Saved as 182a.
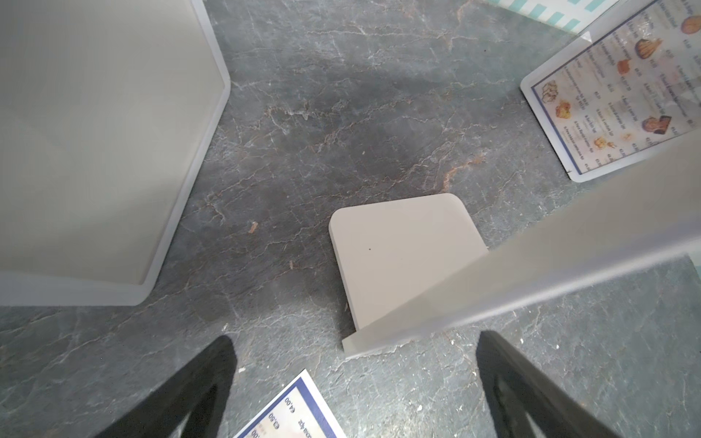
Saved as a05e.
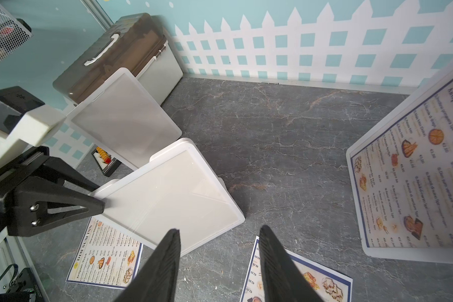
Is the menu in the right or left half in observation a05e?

right

